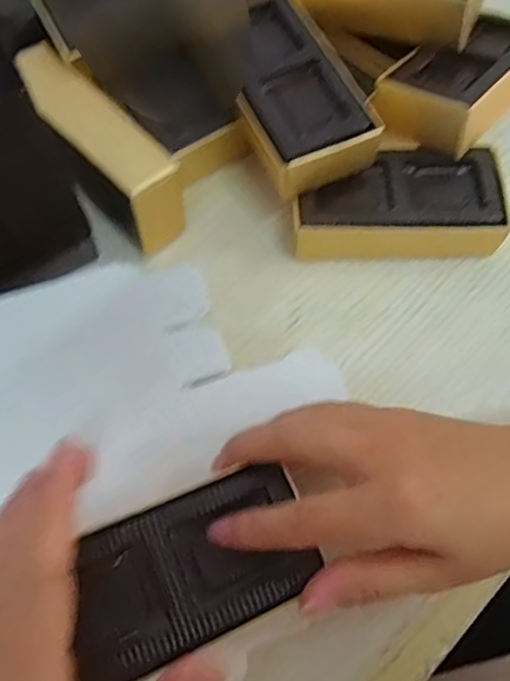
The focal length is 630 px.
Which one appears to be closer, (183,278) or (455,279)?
(183,278)

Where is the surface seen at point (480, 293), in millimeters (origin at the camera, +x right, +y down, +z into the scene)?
(127, -26, 345)

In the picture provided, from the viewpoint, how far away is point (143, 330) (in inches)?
12.14

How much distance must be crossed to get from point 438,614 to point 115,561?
0.150 metres

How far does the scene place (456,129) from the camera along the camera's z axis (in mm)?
321

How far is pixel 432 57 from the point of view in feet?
1.152

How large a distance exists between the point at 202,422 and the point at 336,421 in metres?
0.069

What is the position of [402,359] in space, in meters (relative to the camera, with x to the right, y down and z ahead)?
(0.080, 0.010, 0.335)

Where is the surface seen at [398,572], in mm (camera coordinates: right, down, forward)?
(52, 84, 227)

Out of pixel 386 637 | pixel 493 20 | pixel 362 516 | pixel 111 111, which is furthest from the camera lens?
pixel 493 20

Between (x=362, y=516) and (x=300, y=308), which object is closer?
(x=362, y=516)

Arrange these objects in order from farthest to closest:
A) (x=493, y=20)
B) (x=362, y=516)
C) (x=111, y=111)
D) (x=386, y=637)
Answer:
(x=493, y=20)
(x=111, y=111)
(x=386, y=637)
(x=362, y=516)

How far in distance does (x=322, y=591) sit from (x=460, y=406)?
140 millimetres

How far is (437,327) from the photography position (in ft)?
1.116

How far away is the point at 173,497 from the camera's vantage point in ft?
0.822

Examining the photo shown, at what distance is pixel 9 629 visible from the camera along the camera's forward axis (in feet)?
0.656

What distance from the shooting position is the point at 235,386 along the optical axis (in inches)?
11.56

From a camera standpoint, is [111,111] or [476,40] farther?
[476,40]

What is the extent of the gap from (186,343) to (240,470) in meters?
0.078

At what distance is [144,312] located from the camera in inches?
12.23

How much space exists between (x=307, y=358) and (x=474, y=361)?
0.335 ft

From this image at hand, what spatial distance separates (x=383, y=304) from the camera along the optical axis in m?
0.346

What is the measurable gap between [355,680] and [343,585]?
80 millimetres
